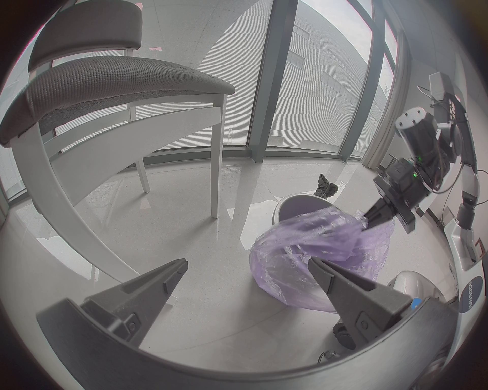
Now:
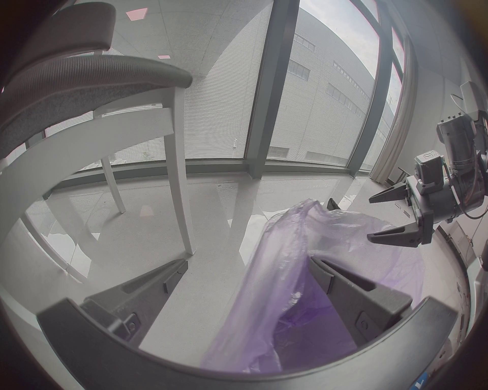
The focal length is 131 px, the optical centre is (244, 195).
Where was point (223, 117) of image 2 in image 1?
[229, 109]
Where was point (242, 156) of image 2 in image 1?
[244, 143]
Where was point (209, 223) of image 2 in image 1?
[225, 196]
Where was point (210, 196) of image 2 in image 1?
[222, 176]
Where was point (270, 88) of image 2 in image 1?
[270, 84]
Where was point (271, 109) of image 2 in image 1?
[271, 103]
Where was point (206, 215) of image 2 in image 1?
[222, 190]
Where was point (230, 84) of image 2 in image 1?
[235, 80]
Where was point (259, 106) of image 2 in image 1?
[260, 99]
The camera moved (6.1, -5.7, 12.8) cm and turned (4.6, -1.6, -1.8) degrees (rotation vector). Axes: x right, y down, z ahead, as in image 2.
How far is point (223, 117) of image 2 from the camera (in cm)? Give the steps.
In image 1: (229, 109)
Lens distortion: too large to triangulate
Estimated depth ~ 69.1 cm
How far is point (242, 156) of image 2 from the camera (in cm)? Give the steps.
In image 1: (244, 143)
Lens distortion: small
With the camera's turn undone = (244, 143) rotated by (-4.6, 1.6, 1.8) degrees = (249, 155)
Parallax in x = 249 - 242 = 7 px, too small to triangulate
Estimated depth ~ 88.7 cm
